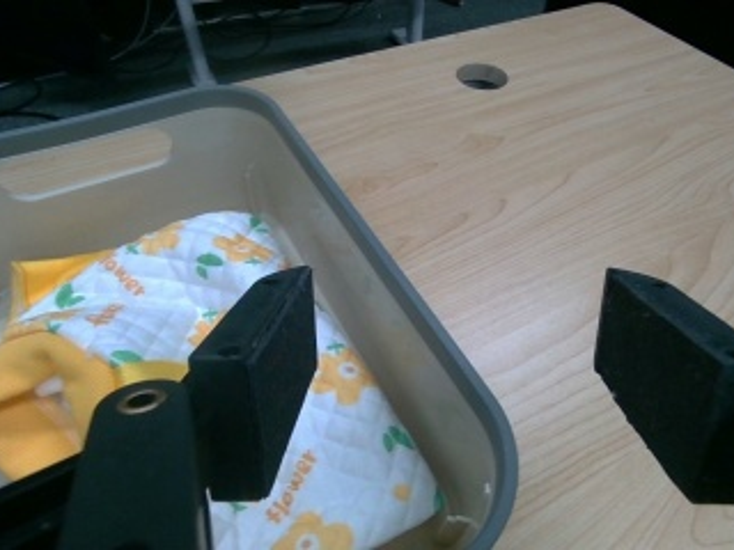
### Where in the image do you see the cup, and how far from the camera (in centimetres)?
not found

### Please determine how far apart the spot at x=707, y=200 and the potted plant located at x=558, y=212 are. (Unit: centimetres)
no potted plant visible

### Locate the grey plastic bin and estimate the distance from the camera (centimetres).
x=407, y=333, 20.0 cm

